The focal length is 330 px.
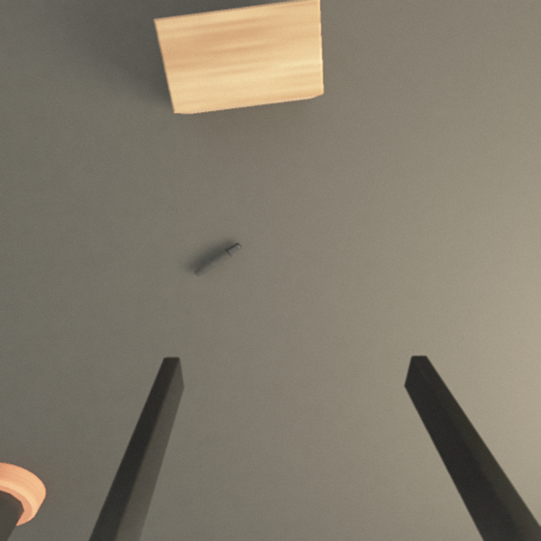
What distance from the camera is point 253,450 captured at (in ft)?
1.215

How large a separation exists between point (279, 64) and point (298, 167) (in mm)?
78

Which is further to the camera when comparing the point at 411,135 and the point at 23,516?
the point at 23,516

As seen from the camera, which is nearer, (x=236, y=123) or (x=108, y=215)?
(x=236, y=123)

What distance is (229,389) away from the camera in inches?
12.99

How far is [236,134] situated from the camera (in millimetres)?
229

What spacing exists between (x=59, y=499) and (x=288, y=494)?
10.98 inches

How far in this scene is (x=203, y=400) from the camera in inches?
13.18

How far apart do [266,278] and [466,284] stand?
177 millimetres

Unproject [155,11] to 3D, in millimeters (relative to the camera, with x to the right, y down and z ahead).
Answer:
(-70, -157, 198)

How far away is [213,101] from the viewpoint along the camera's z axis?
0.177 meters

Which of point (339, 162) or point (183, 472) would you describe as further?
point (183, 472)

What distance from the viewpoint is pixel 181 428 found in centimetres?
35.1

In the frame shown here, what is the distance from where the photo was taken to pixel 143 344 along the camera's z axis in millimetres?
302

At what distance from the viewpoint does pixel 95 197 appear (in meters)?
0.244

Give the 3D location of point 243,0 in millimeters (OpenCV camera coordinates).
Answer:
(-16, -163, 197)

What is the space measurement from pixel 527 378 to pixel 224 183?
1.190 ft
